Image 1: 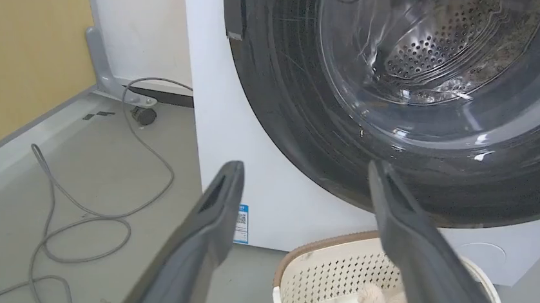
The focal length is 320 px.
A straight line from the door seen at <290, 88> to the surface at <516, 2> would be 28.9cm long.
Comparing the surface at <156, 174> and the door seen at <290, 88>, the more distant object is the surface at <156, 174>.
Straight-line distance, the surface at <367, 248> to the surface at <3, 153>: 88.1cm.
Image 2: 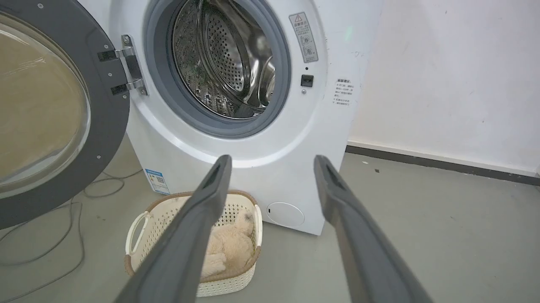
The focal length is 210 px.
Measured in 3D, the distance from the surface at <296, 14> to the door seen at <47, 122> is 47.2cm.
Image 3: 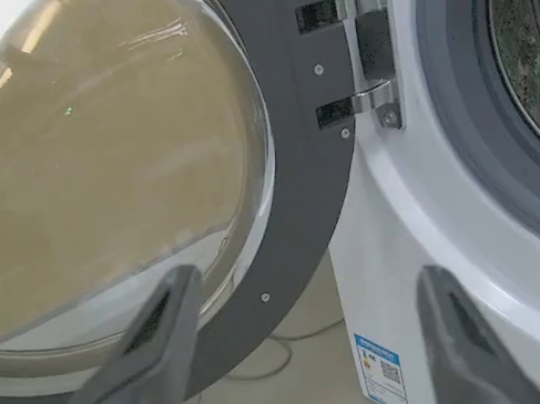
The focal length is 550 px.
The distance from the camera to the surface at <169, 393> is 8.6cm.
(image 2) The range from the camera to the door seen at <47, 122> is 34.3cm.
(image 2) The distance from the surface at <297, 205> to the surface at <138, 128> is 50.1cm.
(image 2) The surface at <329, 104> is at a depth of 38.8cm.
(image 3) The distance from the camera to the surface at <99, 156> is 36.7cm.
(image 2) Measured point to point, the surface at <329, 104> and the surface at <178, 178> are 52.1cm apart.
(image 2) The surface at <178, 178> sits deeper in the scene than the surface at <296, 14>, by 32.6cm.
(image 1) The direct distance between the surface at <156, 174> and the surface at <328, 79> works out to 59.3cm.
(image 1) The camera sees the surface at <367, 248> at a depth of 51.2cm.
